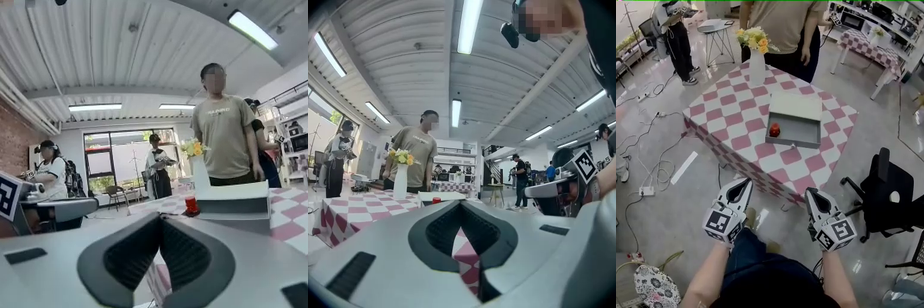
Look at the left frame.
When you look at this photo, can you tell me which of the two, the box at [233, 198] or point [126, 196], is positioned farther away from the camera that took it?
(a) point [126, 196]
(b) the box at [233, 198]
(a) point [126, 196]

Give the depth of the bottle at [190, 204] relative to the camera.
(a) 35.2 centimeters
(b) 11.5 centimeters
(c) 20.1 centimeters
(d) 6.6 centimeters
(a) 35.2 centimeters

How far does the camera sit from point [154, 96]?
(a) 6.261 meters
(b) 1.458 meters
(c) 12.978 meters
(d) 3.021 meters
(d) 3.021 meters

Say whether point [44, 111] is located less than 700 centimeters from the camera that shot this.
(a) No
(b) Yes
(b) Yes

